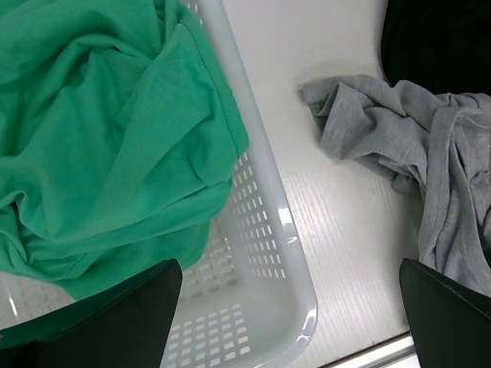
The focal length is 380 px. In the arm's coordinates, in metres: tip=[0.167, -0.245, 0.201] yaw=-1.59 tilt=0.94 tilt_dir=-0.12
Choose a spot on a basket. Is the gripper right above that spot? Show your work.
Basket: pixel (281, 277)
Going straight down, the gripper lands at: (269, 256)
Gap right in the picture ≈ 0.008 m
Gap up in the picture ≈ -0.015 m
Picture right, in the arm's axes = (cos(yaw), sin(yaw)) = (cos(-1.59), sin(-1.59)) = (-0.019, -1.000)
Picture up, in the arm's axes = (-sin(yaw), cos(yaw)) = (1.000, -0.019)
Move = gap right × picture right + gap up × picture up = 0.008 × (-0.019, -1.000) + (-0.015) × (1.000, -0.019) = (-0.015, -0.008) m
Target = tip + move = (0.167, -0.245) + (-0.015, -0.008) = (0.152, -0.253) m
Length of the move = √((-0.015)² + (-0.008)²) = 0.017 m
Lined up (within 0.02 m)? 0.017 < 0.02, so yes
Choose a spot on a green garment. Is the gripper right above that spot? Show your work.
Green garment: pixel (88, 131)
Going straight down, the gripper lands at: (269, 256)
Gap right in the picture ≈ -0.109 m
Gap up in the picture ≈ 0.075 m
Picture right, in the arm's axes = (cos(yaw), sin(yaw)) = (cos(-1.59), sin(-1.59)) = (-0.019, -1.000)
Picture up, in the arm's axes = (-sin(yaw), cos(yaw)) = (1.000, -0.019)
Move = gap right × picture right + gap up × picture up = -0.109 × (-0.019, -1.000) + 0.075 × (1.000, -0.019) = (0.077, 0.108) m
Target = tip + move = (0.167, -0.245) + (0.077, 0.108) = (0.244, -0.137) m
Length of the move = √(0.077² + 0.108²) = 0.133 m
Lined up (within 0.02 m)? 0.133 ≥ 0.02, so no
